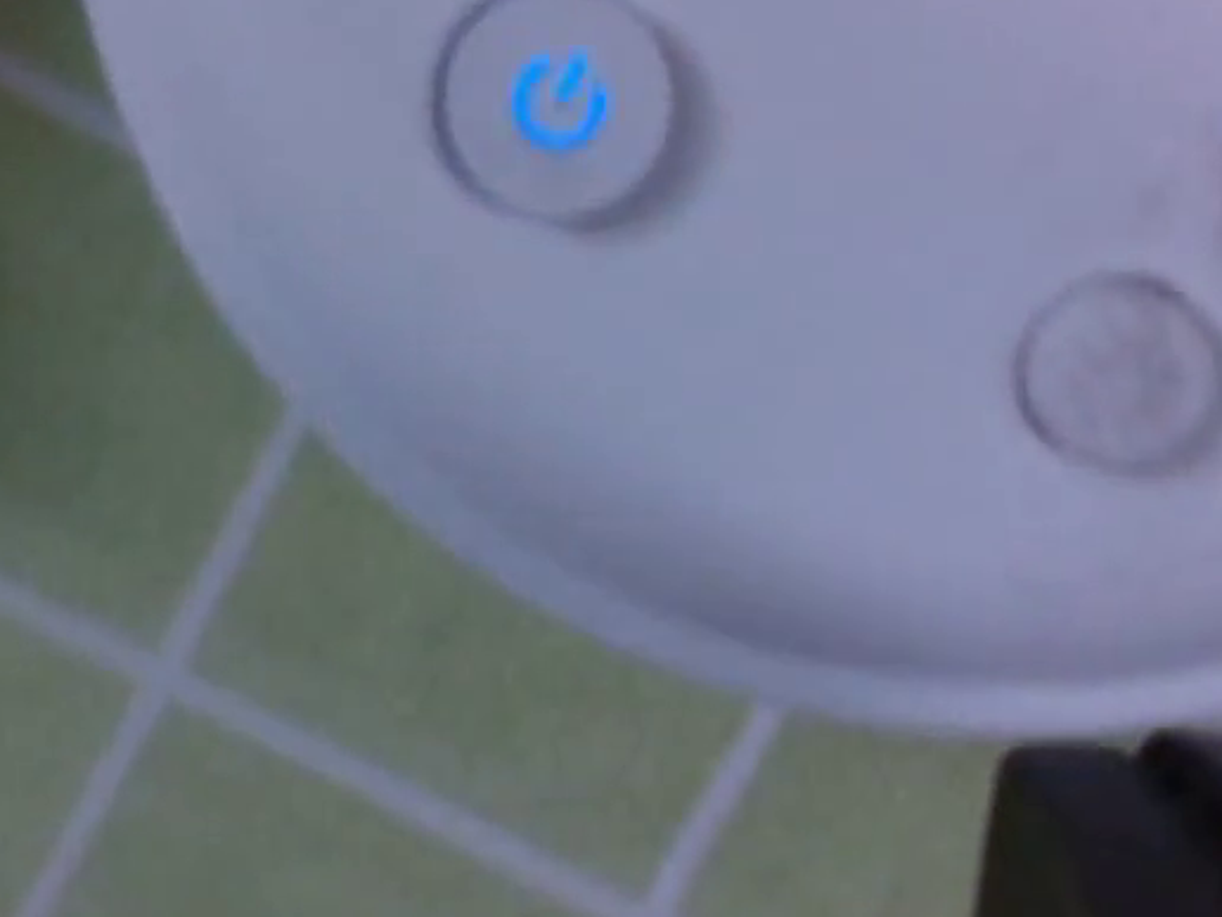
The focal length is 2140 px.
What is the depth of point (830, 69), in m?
0.146
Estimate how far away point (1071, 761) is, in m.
0.106
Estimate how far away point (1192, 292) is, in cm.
14.8
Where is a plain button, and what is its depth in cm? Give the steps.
Location: (1121, 368)
Edges: (1124, 273), (1124, 475)
Span in pixels = 475 - 273 = 202 px
Real span ~ 1.4 cm
Distance from the camera = focal length * real span / span in pixels = 2140 * 1.4 / 202 = 14.8 cm
